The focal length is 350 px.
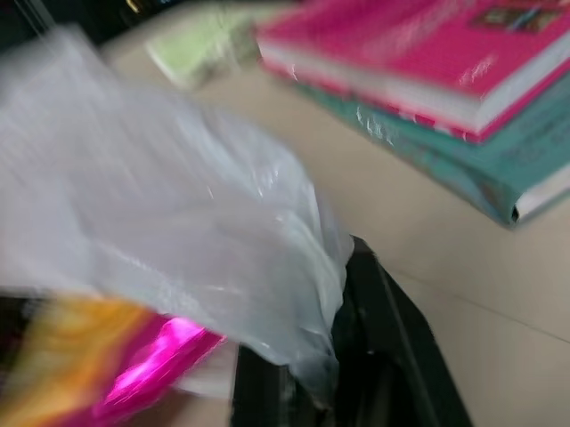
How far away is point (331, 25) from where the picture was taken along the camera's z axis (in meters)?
0.260

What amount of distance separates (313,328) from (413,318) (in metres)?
0.018

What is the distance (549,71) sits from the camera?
17.2cm

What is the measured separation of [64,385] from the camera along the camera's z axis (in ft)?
0.386

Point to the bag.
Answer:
(205, 240)

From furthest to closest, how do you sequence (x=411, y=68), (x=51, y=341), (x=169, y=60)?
(x=169, y=60) → (x=411, y=68) → (x=51, y=341)

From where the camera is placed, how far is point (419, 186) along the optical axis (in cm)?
20.1

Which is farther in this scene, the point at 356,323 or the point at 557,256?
the point at 557,256

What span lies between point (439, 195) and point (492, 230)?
0.033m

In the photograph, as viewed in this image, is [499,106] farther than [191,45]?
No

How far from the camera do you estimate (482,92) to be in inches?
6.44

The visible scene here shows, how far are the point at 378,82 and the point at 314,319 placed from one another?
19.2cm

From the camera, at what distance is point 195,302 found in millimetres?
63

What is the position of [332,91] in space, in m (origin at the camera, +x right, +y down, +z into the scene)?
(0.040, -0.092, 0.264)

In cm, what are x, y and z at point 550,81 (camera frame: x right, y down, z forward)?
(13.9, -6.8, 17.9)

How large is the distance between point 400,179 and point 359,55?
0.275ft

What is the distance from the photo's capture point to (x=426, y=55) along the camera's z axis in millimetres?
194

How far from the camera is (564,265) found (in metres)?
0.150
